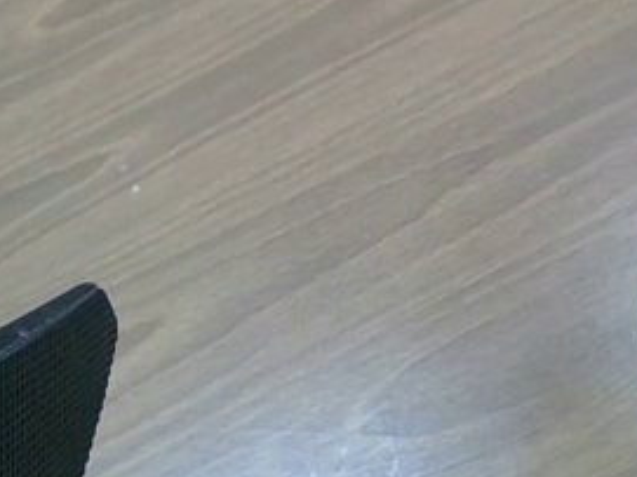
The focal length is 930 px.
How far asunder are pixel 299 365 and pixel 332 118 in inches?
3.57

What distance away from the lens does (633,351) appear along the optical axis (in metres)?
0.287

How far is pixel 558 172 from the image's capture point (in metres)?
0.308

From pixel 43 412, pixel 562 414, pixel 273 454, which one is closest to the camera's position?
pixel 43 412

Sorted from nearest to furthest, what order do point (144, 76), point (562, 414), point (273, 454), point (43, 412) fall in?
point (43, 412)
point (562, 414)
point (273, 454)
point (144, 76)

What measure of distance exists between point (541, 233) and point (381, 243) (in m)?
0.056

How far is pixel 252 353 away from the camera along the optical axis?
0.334 meters

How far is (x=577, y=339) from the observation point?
0.294 m

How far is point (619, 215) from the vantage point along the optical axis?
297 millimetres

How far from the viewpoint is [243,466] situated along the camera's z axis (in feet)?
1.071

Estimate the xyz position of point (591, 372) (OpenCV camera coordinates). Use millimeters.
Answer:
(87, 43, 290)

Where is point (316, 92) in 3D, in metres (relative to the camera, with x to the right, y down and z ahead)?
(0.000, -0.055, 0.347)

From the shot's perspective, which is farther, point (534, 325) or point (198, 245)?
point (198, 245)

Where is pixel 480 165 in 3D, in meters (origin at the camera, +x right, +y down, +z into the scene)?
(0.057, -0.026, 0.318)

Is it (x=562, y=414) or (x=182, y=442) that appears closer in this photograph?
(x=562, y=414)

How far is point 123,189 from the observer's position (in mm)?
369

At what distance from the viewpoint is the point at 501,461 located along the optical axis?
0.967 ft

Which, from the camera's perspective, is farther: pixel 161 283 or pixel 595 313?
pixel 161 283

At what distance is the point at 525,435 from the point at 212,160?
155mm

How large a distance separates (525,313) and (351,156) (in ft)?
0.282

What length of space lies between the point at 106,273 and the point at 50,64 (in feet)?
0.320

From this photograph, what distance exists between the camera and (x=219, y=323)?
0.341m
